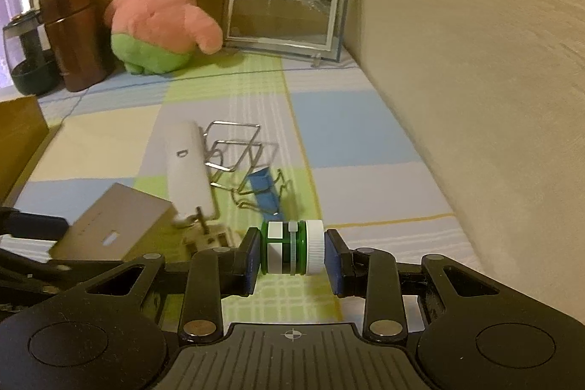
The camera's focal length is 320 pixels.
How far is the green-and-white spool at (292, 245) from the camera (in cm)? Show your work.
True size ≈ 2.4 cm
Edges: (292, 221), (292, 274)
Size in pixels = 274 - 221 = 53 px
Distance = focal length × true size / size in pixels = 320 × 2.4 / 53 = 14.5 cm
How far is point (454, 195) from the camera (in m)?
0.257
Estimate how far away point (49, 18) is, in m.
0.387
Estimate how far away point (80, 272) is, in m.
0.123
